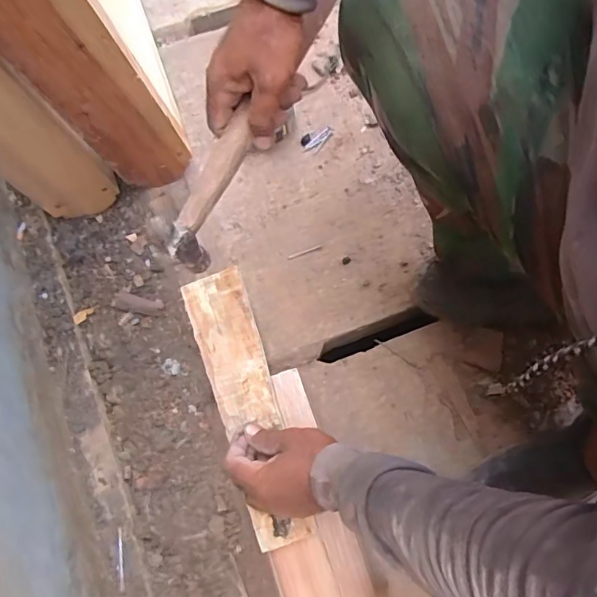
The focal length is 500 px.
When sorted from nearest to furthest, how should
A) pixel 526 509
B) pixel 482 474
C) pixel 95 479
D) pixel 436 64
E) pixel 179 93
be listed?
pixel 526 509 < pixel 436 64 < pixel 482 474 < pixel 95 479 < pixel 179 93

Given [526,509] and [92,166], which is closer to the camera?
[526,509]

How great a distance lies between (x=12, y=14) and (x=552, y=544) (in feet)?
1.955

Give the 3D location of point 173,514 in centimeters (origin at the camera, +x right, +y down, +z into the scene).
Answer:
(-16.2, 28.1, 63.6)

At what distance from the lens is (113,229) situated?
77.1 cm

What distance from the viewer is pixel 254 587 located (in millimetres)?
603

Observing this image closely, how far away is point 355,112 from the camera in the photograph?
817 mm

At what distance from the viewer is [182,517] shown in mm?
633

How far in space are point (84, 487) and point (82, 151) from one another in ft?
1.439

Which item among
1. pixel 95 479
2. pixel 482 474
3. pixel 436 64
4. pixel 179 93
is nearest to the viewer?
pixel 436 64

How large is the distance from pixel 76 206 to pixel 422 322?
0.554 m

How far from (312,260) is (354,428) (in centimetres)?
24.7

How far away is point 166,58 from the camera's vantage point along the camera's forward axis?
854 mm

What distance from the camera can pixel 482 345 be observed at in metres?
0.677

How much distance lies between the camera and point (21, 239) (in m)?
0.765

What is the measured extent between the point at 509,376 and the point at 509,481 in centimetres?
14.8

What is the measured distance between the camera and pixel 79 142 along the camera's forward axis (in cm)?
64.8

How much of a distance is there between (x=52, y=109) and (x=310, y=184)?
0.352 metres

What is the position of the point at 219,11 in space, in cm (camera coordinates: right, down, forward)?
(-13.5, -49.3, 89.0)

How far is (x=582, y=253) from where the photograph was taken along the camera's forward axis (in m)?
0.283

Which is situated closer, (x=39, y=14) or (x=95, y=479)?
(x=39, y=14)

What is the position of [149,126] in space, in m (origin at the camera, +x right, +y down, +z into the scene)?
(-0.191, -0.219, 0.658)

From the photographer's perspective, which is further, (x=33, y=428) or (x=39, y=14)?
(x=33, y=428)
